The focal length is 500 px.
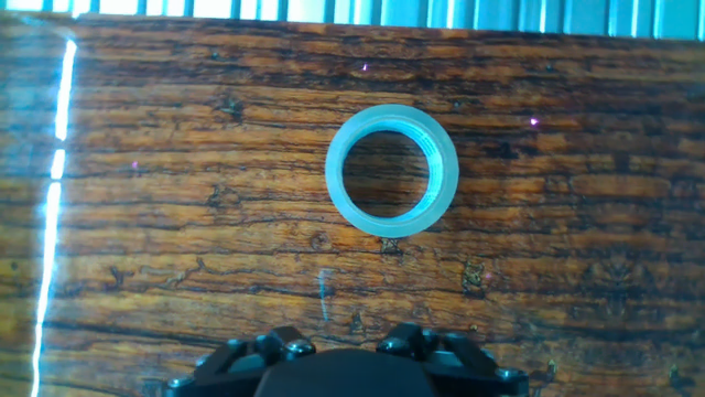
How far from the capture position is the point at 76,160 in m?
0.42

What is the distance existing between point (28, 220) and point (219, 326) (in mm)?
186

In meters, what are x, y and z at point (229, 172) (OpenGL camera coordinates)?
(-0.108, 0.018, -0.426)

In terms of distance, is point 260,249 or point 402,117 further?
point 260,249

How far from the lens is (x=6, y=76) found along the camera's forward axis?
42.4 cm

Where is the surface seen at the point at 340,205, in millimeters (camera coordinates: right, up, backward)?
(-11, -9, -368)

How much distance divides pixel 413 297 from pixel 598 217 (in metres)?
0.17

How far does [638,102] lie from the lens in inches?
16.97

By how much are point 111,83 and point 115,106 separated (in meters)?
0.02

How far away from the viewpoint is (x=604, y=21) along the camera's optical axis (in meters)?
0.43

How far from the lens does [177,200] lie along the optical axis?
1.396 ft

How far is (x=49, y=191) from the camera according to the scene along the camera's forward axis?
1.390 feet

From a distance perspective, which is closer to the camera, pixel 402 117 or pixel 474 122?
pixel 402 117

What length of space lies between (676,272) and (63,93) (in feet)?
1.79

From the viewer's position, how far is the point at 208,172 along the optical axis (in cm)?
42.6

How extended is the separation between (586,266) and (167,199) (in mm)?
363

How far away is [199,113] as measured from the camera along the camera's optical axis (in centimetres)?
42.6

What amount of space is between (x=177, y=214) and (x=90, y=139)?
97 millimetres

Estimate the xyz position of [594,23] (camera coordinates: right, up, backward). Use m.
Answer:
(0.206, 0.147, -0.433)

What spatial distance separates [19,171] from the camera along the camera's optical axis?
1.390ft
